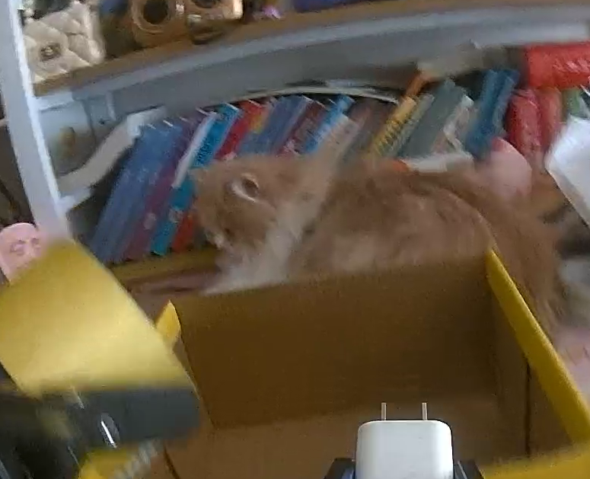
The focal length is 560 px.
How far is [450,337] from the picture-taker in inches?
15.56

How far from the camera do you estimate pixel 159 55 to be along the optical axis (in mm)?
666

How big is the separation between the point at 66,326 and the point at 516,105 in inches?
27.98

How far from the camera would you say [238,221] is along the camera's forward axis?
62.0cm

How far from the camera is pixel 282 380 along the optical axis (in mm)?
417

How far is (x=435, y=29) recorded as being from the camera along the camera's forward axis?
0.822m

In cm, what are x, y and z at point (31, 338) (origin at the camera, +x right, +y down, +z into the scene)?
(-8.0, 2.6, 15.6)

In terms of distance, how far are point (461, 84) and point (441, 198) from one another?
1.019 ft

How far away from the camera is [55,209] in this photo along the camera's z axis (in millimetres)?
713

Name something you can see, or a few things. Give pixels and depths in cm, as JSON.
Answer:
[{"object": "yellow box", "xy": [564, 379], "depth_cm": 22.5}, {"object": "white USB charger plug", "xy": [404, 478], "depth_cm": 11.4}]

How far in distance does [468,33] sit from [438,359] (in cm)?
60.7

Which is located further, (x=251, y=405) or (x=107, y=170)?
(x=107, y=170)

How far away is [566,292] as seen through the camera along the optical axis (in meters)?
0.472

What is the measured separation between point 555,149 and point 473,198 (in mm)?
142

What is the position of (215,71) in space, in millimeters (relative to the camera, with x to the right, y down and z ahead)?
(-133, -272, 890)

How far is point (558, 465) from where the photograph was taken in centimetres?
18.4

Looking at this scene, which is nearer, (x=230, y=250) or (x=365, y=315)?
(x=365, y=315)
